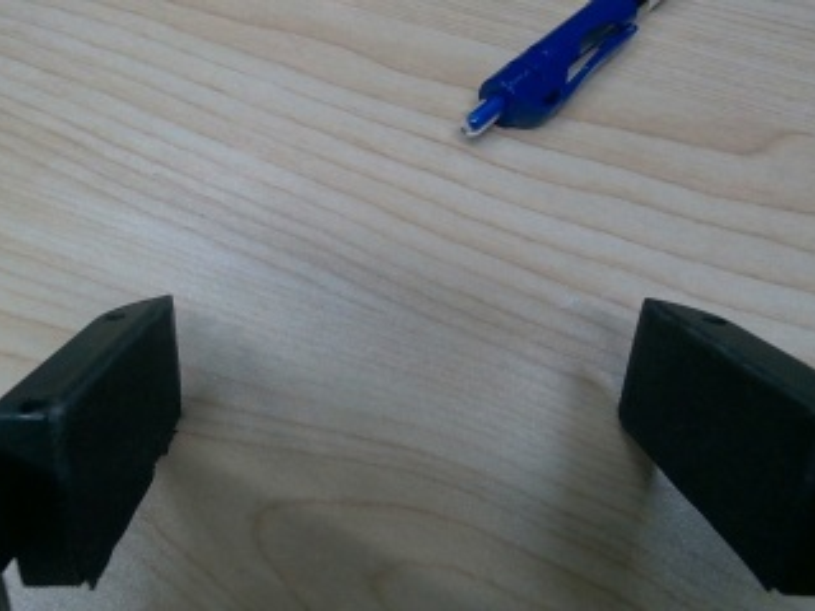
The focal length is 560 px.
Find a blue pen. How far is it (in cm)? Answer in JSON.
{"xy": [528, 90], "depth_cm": 12.7}
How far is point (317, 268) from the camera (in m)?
0.115
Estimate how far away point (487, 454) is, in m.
0.098
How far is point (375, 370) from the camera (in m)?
0.105
